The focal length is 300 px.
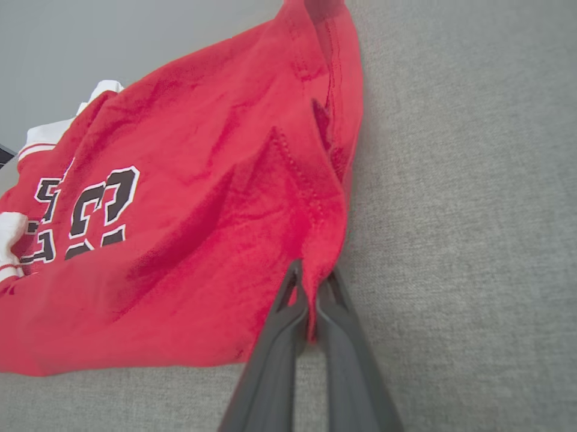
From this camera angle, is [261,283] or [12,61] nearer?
[261,283]

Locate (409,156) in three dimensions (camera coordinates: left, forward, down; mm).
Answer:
(-51, 124, -25)

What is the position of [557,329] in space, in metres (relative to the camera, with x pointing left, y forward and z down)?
(-0.078, 0.077, 0.033)

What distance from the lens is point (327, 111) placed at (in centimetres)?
15.0

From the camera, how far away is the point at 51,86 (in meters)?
0.731

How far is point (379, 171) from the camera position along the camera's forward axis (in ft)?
0.417

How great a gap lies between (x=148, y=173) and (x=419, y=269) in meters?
0.173

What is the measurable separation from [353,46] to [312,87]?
0.032 meters

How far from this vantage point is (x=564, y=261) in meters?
0.083

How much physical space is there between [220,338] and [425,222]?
0.309ft

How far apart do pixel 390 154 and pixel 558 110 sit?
0.206 ft

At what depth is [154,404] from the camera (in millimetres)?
127

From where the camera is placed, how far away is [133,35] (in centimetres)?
61.5

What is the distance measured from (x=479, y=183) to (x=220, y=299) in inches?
4.54

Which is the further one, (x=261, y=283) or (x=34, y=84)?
(x=34, y=84)

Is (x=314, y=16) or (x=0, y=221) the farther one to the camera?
(x=0, y=221)

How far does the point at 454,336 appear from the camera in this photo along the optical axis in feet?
0.285

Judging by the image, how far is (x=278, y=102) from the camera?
6.98 inches

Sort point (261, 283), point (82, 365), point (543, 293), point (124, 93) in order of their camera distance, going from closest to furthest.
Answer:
point (543, 293), point (261, 283), point (82, 365), point (124, 93)

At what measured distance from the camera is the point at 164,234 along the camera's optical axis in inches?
6.05

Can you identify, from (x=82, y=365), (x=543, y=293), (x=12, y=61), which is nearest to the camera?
(x=543, y=293)

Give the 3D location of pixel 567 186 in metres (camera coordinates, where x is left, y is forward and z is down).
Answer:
(-0.093, 0.092, -0.010)

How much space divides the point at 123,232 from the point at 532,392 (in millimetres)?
200
